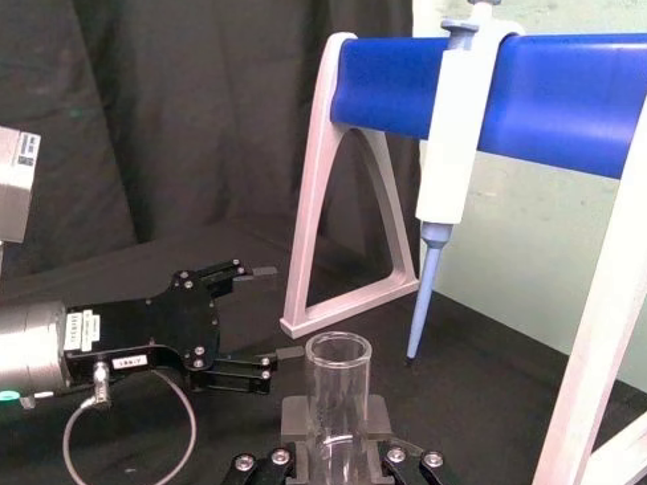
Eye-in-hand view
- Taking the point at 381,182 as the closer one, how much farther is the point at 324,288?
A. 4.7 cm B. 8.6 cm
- B
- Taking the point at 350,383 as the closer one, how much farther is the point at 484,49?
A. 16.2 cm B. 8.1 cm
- A
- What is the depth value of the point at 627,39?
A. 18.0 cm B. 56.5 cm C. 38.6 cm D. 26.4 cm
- D
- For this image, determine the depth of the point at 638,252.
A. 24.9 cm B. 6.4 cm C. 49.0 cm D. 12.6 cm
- A
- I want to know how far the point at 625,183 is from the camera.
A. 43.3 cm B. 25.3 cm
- B
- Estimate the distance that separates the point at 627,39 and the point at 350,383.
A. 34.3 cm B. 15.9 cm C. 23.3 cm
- C
